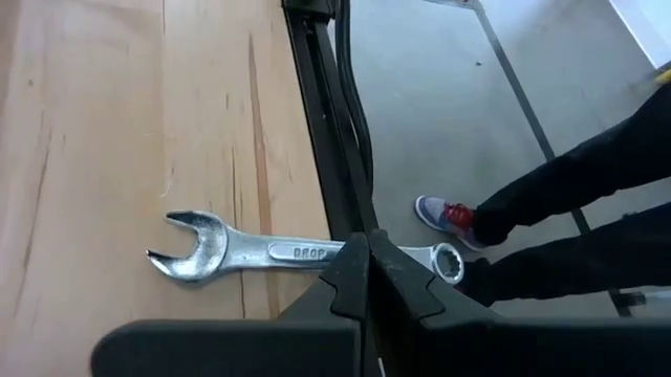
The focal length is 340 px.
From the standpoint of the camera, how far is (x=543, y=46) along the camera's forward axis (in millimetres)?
1823

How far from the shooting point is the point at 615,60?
2.089 metres

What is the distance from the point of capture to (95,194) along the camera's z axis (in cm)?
10.2

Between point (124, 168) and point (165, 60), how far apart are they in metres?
0.047

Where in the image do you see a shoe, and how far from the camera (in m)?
[446, 219], 1.067 m

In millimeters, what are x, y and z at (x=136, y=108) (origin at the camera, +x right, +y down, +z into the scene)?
(-70, -29, 117)

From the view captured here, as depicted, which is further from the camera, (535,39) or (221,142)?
(535,39)

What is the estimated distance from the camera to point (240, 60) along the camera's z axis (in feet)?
0.462

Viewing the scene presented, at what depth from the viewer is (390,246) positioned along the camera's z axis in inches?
3.69

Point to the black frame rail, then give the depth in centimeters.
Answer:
[320,116], 14.4 centimeters

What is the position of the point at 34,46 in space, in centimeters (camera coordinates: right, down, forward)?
(-10.2, -4.9, 11.3)

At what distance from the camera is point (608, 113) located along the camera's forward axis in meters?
1.785

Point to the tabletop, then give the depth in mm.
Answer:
(116, 126), 112 mm

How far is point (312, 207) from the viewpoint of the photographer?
126 millimetres

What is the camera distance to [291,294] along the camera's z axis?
0.111 m

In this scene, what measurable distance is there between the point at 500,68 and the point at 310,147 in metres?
1.733

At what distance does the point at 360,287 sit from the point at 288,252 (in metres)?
0.046

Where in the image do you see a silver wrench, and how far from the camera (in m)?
(267, 251), 0.110 m

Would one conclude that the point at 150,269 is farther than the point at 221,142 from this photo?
No

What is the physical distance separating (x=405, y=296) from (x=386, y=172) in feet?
3.425

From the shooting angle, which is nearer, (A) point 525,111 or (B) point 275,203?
(B) point 275,203
